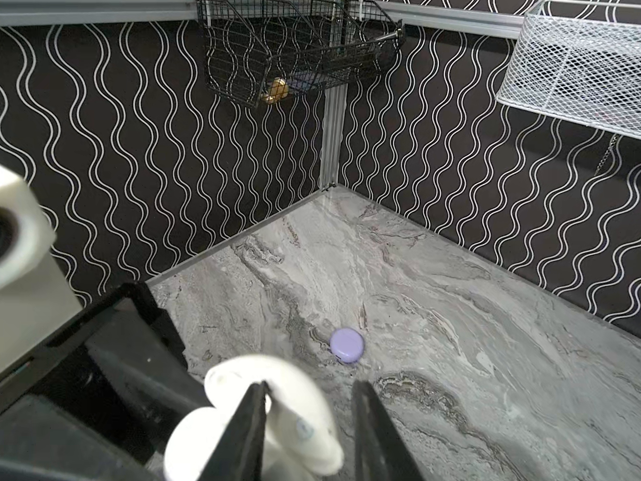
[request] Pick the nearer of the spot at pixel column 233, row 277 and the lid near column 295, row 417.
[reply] The lid near column 295, row 417.
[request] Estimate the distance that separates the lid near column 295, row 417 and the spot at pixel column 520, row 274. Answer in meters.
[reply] 0.722 m.
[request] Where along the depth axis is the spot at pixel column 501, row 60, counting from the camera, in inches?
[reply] 22.0 in.
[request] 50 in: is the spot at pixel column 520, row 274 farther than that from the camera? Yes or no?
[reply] No.
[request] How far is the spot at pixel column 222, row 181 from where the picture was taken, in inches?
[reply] 25.5 in.
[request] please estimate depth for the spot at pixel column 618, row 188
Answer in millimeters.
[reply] 530 mm.
